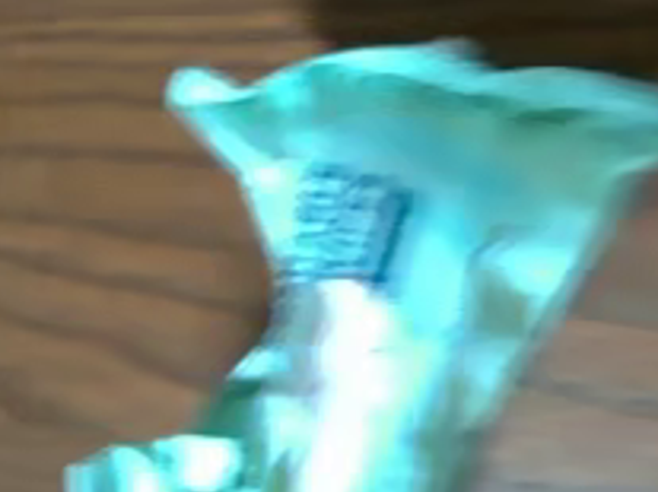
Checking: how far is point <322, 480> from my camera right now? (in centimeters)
15.8
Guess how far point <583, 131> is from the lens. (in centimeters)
15.5
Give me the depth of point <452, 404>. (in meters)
0.158
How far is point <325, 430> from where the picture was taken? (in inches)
6.2
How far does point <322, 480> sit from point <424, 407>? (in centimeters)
2.0
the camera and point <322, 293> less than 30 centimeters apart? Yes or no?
yes
